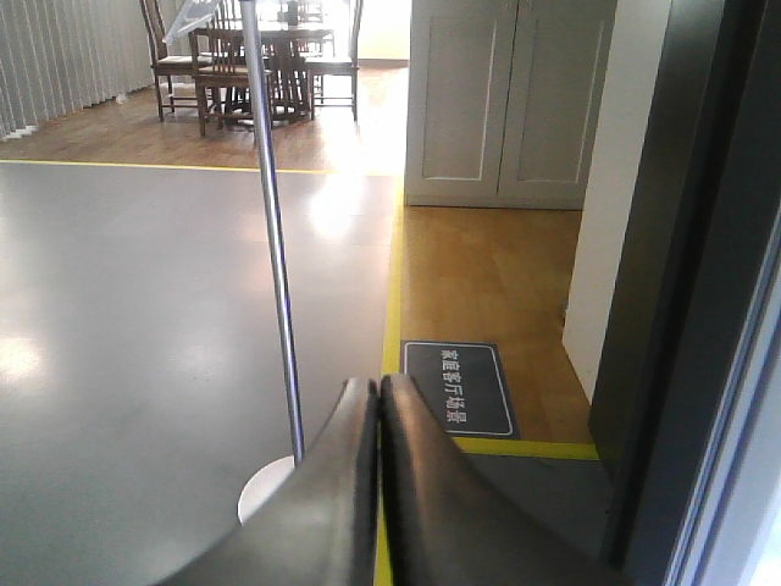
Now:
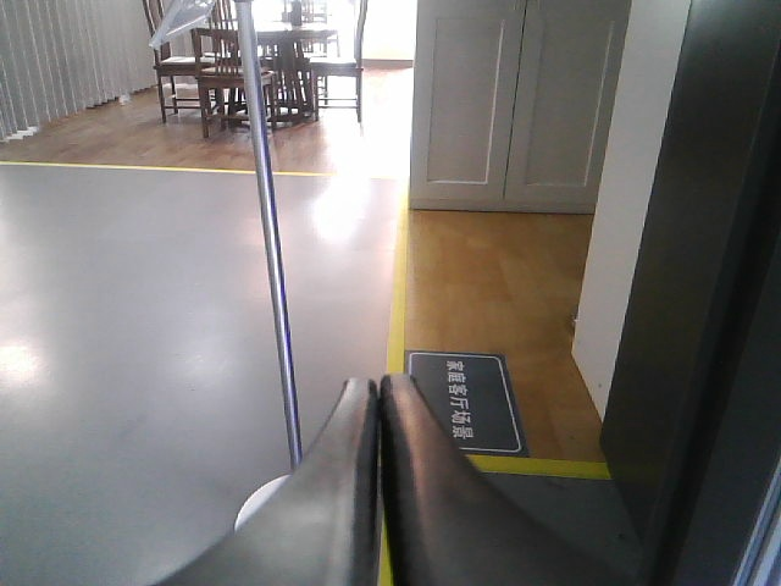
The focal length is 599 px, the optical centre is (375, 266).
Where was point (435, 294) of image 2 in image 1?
[429, 287]
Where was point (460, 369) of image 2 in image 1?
[454, 357]
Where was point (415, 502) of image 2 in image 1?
on the gripper
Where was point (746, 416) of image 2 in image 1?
[695, 361]
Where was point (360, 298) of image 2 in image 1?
[357, 291]
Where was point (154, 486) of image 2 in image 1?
[159, 468]
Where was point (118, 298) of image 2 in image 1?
[120, 291]
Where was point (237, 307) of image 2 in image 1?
[236, 299]
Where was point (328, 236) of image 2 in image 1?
[325, 231]
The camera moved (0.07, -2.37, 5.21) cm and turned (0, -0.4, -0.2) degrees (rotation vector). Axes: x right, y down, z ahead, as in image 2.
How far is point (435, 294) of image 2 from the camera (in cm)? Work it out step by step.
In image 1: (429, 287)
Lens distortion: small
Without the rotation = (429, 287) rotated by (0, 0.4, 0.2) degrees = (433, 287)
Parallax in y = 287 − 294 = -7 px, too small to triangulate
Depth ≈ 216.3 cm
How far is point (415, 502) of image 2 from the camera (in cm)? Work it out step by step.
In image 1: it moves with the camera, so can't triangulate
Depth ≈ 7.3 cm
